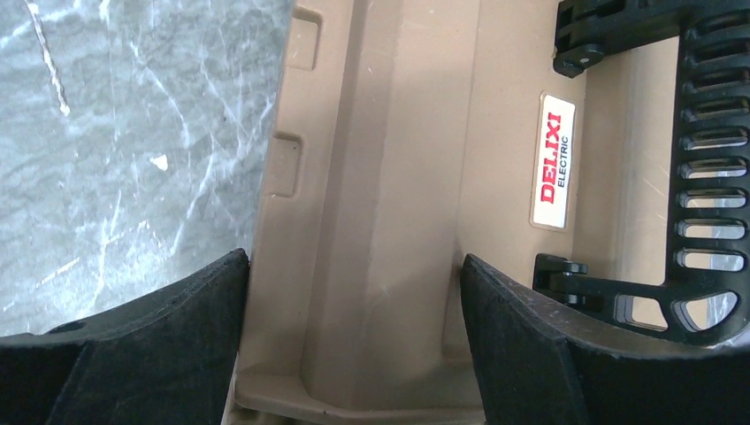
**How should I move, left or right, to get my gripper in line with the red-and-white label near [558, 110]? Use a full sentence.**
To bring the tool in line with the red-and-white label near [558, 110], nudge it right.

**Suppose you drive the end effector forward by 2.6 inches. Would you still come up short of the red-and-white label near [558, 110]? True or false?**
True.

